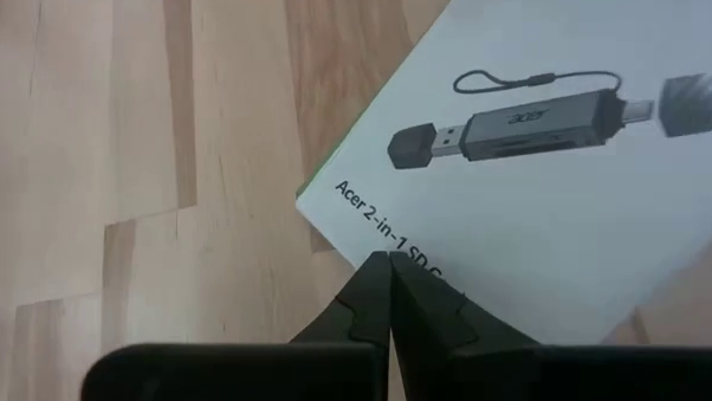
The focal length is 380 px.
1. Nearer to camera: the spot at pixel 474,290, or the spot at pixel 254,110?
spot at pixel 474,290
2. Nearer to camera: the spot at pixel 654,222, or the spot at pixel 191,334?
spot at pixel 654,222
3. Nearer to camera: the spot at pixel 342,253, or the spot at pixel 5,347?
spot at pixel 342,253
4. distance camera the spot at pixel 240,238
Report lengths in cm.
12.3
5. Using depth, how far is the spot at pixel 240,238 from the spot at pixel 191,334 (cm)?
3.3
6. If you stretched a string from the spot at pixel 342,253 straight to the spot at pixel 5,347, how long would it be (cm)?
13.1
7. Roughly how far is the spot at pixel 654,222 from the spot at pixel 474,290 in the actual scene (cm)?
3.9
